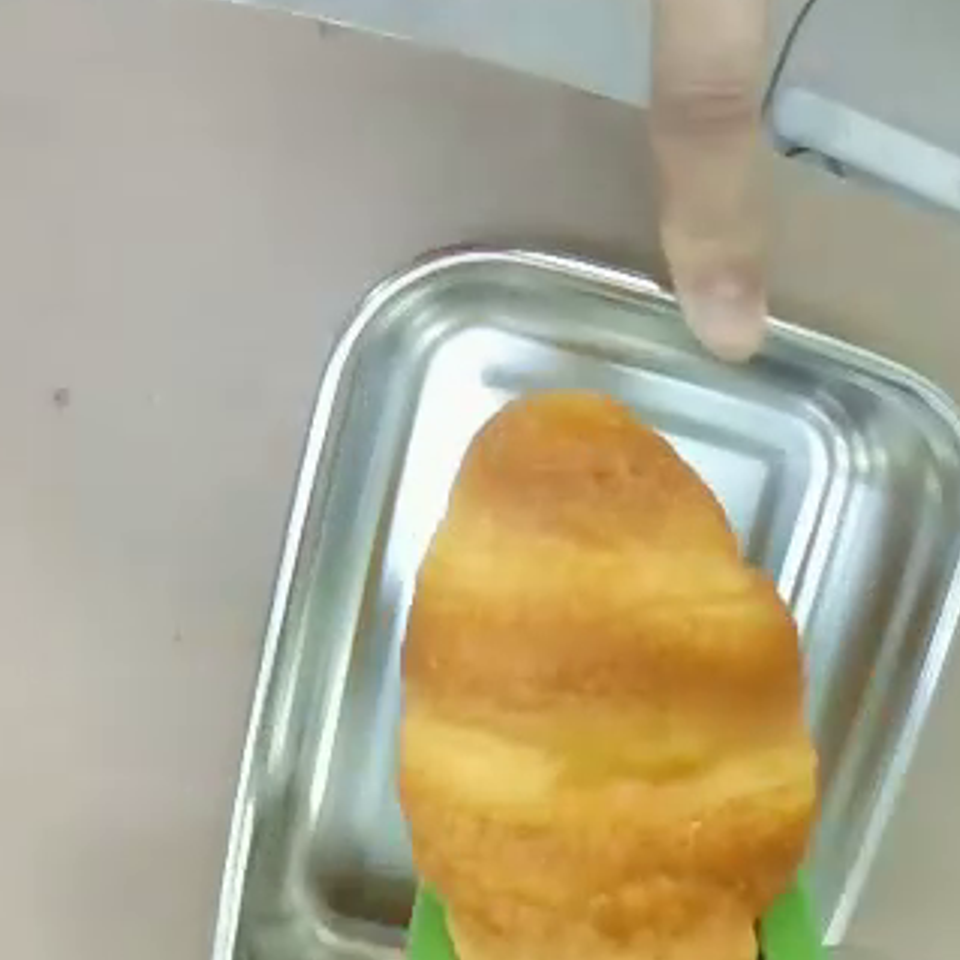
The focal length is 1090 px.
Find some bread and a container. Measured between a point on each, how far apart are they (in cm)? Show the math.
Bread: at (606, 774), depth ≈ 10.5 cm
Container: at (841, 461), depth ≈ 24.4 cm
Offset across the image ≈ 7.8 cm
Depth offset = 24.4 - 10.5 = 13.9 cm
Total distance = √(offset across the image² + depth offset²) = √(7.8² + 13.9²) = 15.9 cm
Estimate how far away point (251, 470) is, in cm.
23.6
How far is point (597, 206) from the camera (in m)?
0.23
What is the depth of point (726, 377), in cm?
23.5
